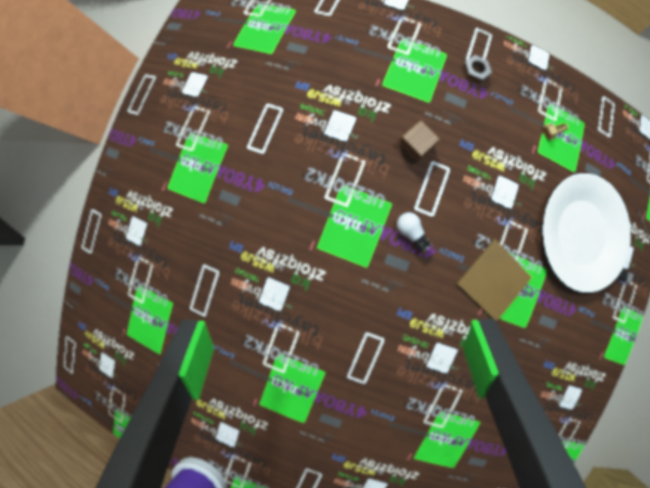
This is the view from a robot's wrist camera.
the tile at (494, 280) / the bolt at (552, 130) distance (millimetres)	215
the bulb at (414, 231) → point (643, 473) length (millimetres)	2064
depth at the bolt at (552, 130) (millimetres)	360
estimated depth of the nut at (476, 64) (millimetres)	385
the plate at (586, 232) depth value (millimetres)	368
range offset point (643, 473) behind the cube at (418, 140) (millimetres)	566
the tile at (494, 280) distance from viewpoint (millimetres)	382
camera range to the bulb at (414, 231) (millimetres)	376
